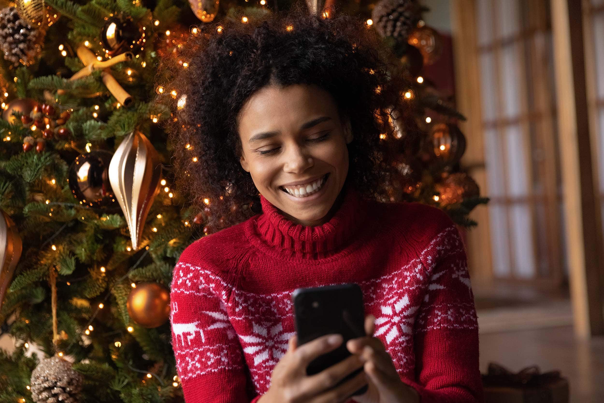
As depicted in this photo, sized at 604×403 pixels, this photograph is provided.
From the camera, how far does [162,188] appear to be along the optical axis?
1.33 m

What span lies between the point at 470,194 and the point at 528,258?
2686 mm

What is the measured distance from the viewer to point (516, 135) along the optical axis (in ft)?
13.2

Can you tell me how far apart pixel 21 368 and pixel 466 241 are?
3.64 metres

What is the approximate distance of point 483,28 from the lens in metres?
4.27

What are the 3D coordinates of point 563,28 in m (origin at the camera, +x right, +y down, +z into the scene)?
(1.14, -0.76, 2.59)

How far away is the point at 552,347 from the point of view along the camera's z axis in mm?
2488

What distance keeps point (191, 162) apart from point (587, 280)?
2.15 metres

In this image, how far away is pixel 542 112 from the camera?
3771 mm

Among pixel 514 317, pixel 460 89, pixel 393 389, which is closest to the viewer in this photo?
pixel 393 389

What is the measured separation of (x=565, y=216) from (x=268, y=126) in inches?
107

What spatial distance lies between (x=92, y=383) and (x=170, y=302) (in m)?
0.33

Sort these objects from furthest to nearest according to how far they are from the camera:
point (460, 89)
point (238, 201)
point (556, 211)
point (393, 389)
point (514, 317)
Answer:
point (460, 89)
point (556, 211)
point (514, 317)
point (238, 201)
point (393, 389)

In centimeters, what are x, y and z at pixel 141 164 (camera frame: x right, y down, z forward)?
(-32, -7, 119)

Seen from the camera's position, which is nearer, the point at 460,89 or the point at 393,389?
the point at 393,389

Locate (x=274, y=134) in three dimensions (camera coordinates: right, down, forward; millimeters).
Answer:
(-41, -99, 876)

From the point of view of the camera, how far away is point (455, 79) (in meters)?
4.46

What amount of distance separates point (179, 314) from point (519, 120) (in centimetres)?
352

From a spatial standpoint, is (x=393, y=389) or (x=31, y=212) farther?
(x=31, y=212)

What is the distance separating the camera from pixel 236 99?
92 cm

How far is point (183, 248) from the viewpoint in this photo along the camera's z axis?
1.29 metres

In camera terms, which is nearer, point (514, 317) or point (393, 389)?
point (393, 389)

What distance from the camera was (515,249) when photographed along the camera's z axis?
411 centimetres
